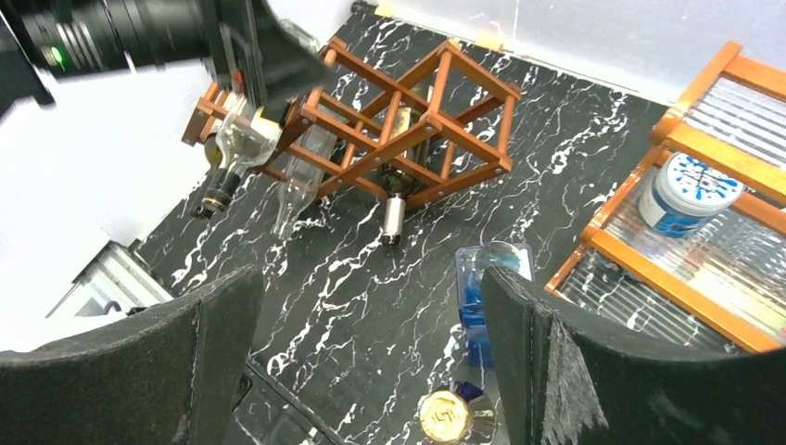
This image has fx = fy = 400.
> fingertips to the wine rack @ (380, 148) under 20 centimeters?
no
